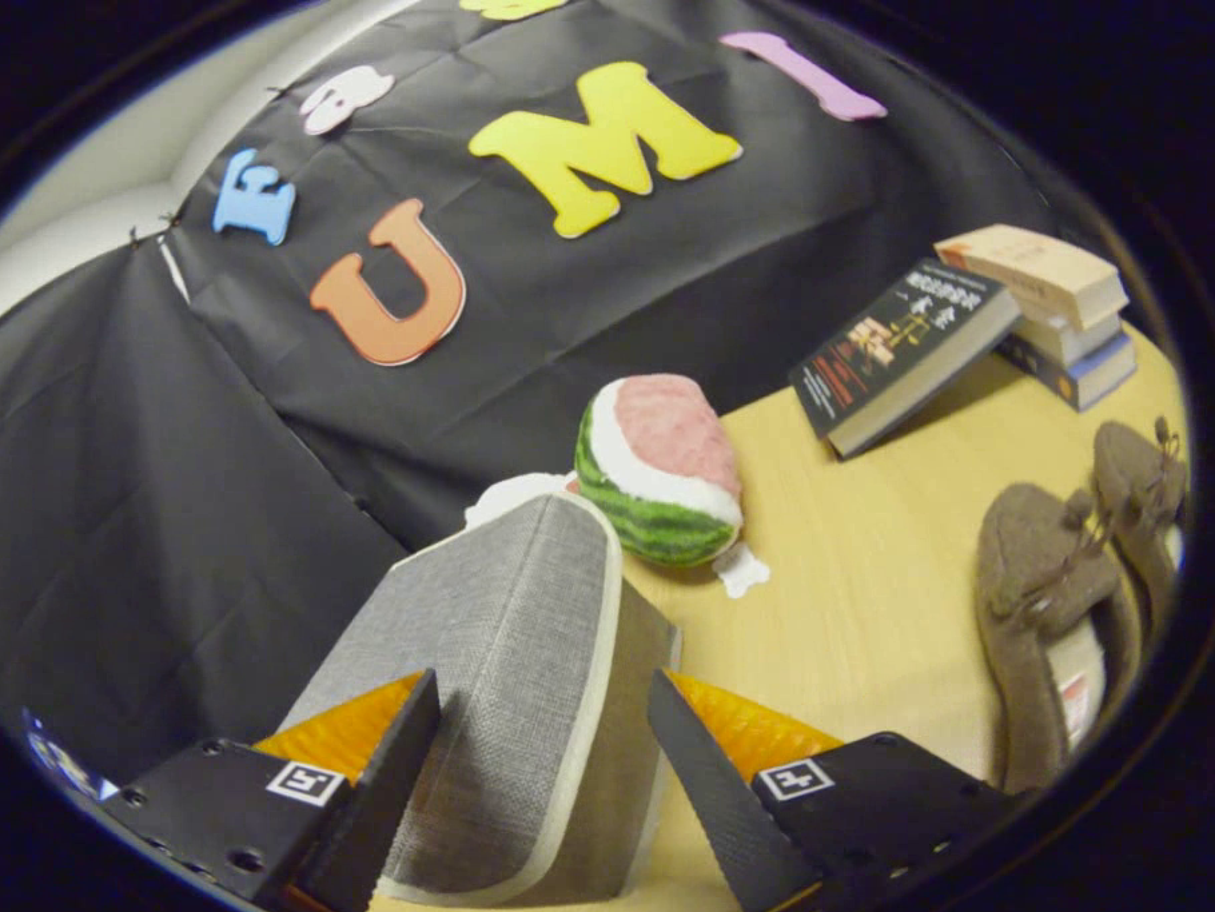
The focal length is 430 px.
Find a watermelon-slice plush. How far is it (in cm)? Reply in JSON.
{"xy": [661, 468], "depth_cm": 33.5}
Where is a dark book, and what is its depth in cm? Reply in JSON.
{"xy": [899, 355], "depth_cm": 28.8}
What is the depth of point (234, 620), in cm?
69.1
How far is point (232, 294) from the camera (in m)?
0.736
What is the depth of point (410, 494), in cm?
94.0
